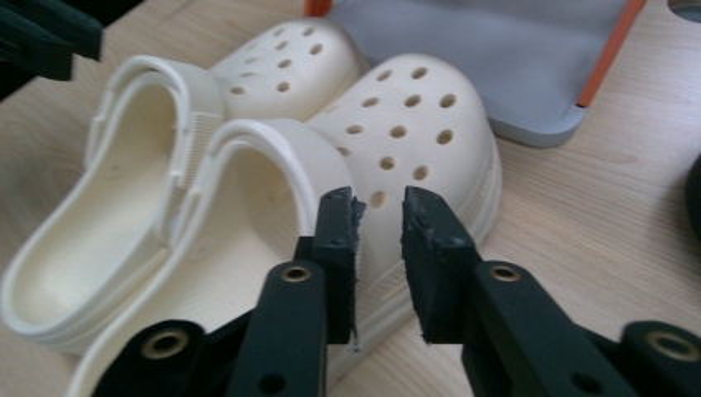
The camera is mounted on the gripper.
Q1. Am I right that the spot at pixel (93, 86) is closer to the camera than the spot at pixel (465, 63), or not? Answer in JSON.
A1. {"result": false}

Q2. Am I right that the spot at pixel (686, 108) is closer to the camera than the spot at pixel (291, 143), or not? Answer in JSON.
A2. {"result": false}

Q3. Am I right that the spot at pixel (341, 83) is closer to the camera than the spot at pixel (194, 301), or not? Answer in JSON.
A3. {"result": false}

